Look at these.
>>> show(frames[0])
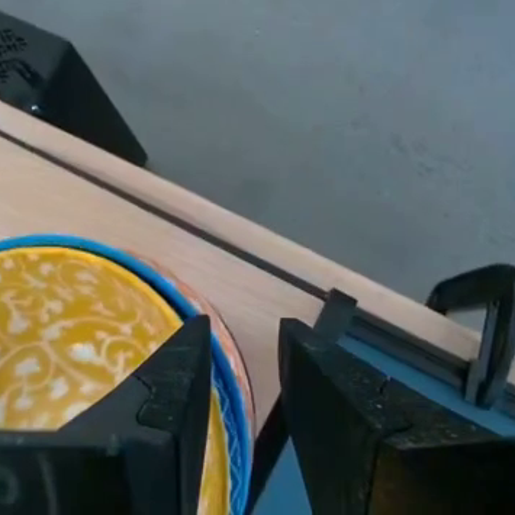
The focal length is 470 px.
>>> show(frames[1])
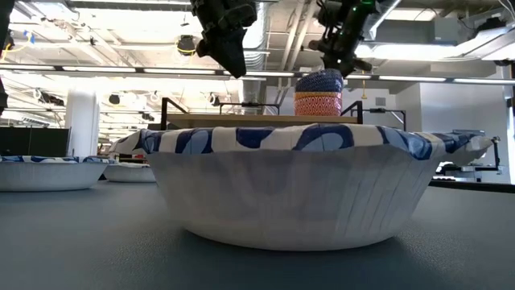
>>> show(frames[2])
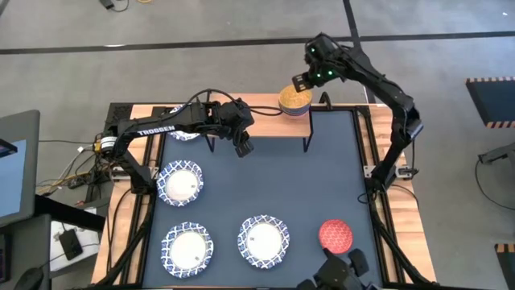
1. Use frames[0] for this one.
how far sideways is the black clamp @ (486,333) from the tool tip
Right: 182 millimetres.
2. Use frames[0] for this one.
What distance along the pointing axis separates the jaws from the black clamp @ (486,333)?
178 millimetres.
